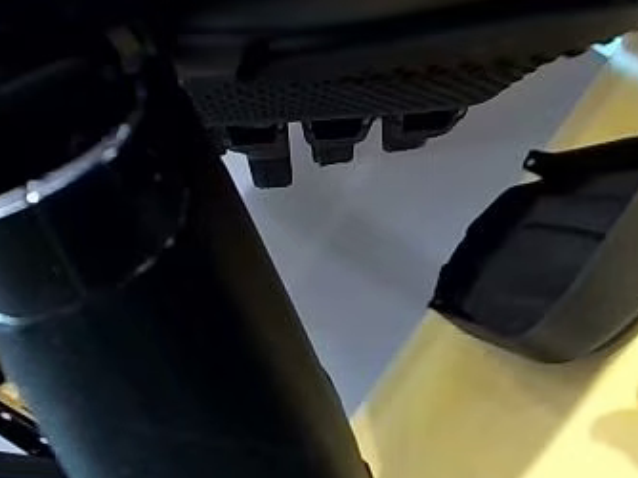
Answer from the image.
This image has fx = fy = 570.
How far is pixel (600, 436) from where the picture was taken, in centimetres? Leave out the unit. 29.5
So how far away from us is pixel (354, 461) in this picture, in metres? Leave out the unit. 0.085
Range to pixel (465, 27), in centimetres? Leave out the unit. 6.3
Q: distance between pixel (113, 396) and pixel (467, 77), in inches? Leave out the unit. 2.3
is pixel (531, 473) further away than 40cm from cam nope
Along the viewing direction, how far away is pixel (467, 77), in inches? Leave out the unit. 3.0
